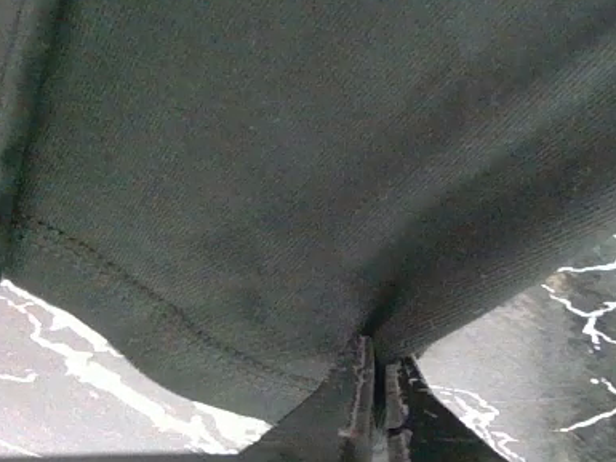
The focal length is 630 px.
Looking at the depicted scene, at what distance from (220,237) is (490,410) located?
78 millimetres

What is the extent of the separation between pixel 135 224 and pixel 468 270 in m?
0.073

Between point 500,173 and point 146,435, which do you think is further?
point 146,435

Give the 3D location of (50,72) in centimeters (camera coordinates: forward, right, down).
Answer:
(12.9, -4.9, -3.0)

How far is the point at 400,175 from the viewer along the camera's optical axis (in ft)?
0.388

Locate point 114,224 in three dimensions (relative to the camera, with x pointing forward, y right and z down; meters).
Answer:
(0.145, -0.042, -0.001)

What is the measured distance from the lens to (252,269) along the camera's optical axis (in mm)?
141

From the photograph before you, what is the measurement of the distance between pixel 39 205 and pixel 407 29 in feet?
0.304

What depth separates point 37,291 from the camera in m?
0.164

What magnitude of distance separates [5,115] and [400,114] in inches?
3.14

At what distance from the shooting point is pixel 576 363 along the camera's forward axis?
134 mm

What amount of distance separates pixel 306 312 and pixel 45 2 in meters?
0.078

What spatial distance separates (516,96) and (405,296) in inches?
1.92

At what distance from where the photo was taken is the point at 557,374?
137mm

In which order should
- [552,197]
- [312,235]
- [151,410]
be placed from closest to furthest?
1. [552,197]
2. [312,235]
3. [151,410]

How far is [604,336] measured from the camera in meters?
0.128

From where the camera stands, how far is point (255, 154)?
126mm

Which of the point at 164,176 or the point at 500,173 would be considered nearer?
the point at 500,173

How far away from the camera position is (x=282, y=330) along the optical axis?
0.490 feet

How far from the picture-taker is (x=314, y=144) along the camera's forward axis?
4.75 inches

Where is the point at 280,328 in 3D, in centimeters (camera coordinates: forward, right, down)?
(14.9, -0.6, 2.3)

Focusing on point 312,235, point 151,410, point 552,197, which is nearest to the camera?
point 552,197

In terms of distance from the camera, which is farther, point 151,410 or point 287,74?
point 151,410
